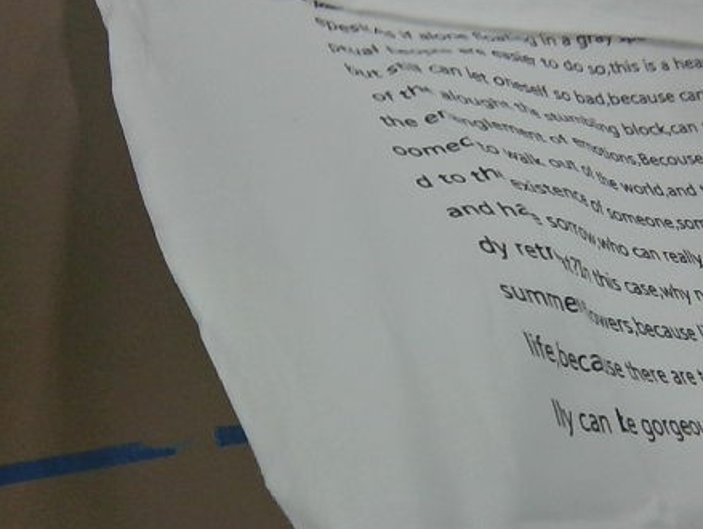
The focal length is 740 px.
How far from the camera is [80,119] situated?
365 mm

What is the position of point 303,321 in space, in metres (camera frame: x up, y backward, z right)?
(-0.018, -0.234, -0.015)

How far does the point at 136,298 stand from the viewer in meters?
0.361

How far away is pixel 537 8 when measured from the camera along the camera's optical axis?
373 millimetres

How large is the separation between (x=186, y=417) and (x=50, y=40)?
0.191 meters

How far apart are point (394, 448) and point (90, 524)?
205 mm

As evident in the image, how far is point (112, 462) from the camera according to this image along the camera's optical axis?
35.2 cm

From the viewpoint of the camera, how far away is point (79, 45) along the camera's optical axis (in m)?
0.369

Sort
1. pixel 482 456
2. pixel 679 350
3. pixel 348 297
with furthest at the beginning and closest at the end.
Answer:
pixel 679 350
pixel 348 297
pixel 482 456

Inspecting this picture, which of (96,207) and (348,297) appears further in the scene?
(96,207)

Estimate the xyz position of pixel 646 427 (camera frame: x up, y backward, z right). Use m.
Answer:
(-0.056, -0.251, 0.102)

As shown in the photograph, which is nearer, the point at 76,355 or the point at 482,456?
the point at 482,456

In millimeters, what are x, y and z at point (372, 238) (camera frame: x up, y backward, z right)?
(9, -254, 7)

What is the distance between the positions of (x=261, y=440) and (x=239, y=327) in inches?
1.54

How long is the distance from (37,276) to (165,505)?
12.4cm

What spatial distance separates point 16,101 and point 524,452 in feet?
0.935

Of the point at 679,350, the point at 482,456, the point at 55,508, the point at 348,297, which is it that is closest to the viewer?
the point at 482,456

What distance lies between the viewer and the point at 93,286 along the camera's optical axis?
1.175 feet

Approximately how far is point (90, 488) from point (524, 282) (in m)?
0.226

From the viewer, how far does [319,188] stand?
266 mm

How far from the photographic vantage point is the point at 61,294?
1.164 feet

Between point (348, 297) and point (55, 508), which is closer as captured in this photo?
point (348, 297)

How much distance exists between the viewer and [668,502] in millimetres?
238
